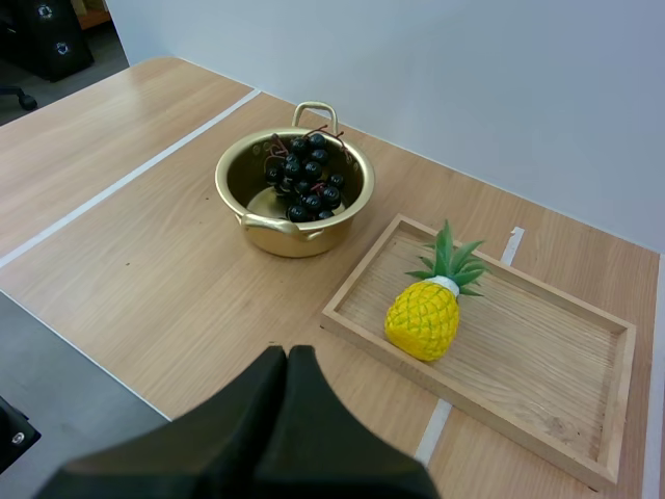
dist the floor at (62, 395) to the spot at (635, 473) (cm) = 120.3
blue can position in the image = Not in the image.
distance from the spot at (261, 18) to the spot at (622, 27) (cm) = 43.5
